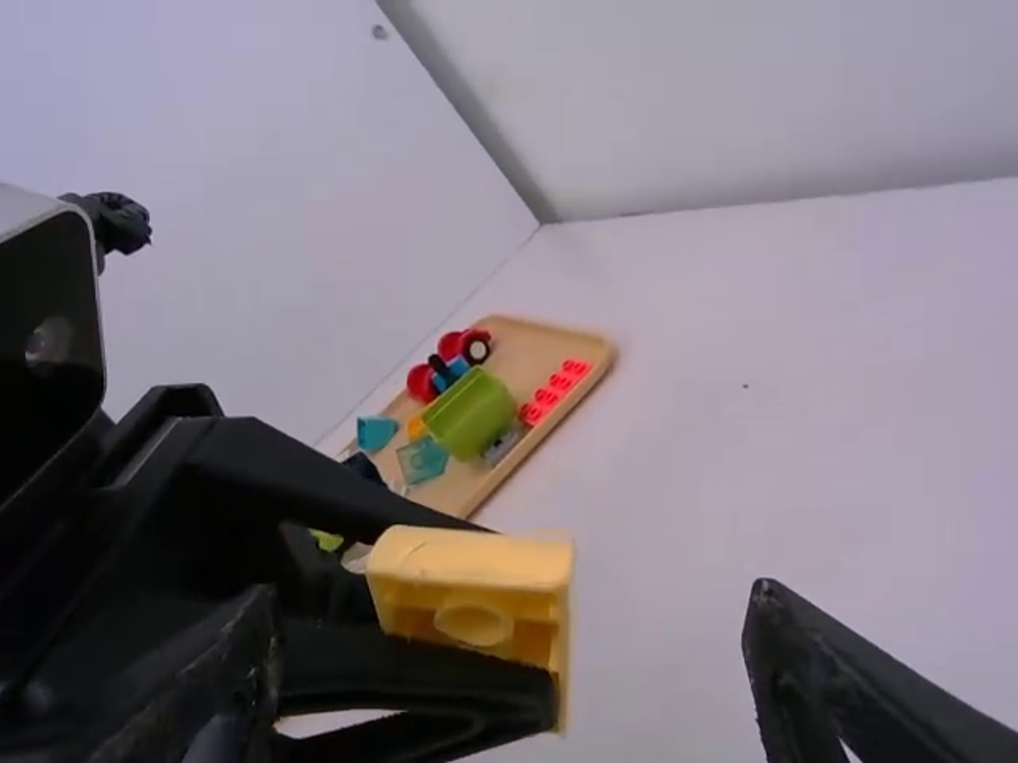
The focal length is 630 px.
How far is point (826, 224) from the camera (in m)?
0.43
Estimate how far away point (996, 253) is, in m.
0.31
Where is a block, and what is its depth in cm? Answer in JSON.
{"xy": [482, 592], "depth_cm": 9.5}
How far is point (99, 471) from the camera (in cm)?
12.9
